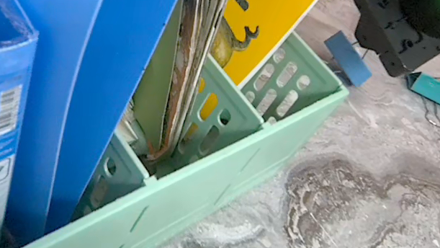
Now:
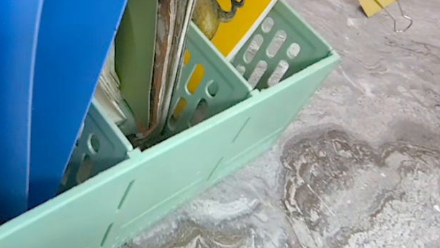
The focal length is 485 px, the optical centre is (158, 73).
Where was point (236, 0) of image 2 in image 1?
[250, 31]
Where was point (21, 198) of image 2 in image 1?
[40, 217]
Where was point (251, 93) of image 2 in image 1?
[262, 124]
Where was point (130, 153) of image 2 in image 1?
[146, 181]
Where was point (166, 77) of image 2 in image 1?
[181, 104]
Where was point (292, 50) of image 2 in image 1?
[302, 81]
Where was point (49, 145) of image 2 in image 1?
[71, 171]
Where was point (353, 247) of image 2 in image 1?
out of view
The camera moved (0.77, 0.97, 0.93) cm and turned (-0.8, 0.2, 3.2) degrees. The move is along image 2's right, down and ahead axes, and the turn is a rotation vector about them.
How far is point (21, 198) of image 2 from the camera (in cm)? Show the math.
Match in image 1: (40, 217)
Lens distortion: small, but non-square pixels can throw off triangulation
Depth by eye ~ 19.0 cm
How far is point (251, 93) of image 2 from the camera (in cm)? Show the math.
Match in image 1: (262, 124)
Lens distortion: small
With the camera's turn undone = (262, 124) rotated by (0.8, -0.2, -3.2) degrees = (263, 111)
Shift in y = 111 - 93 = 18 px
Pixels from centre = 111 - 73 = 38 px
Depth = (focal length * move down - pixels from centre * move ahead) / shift = (485 * 0.97 - 38 * 0.93) / 18 = (470.45 - 35.34) / 18 = 435.11 / 18 = 24.2 cm
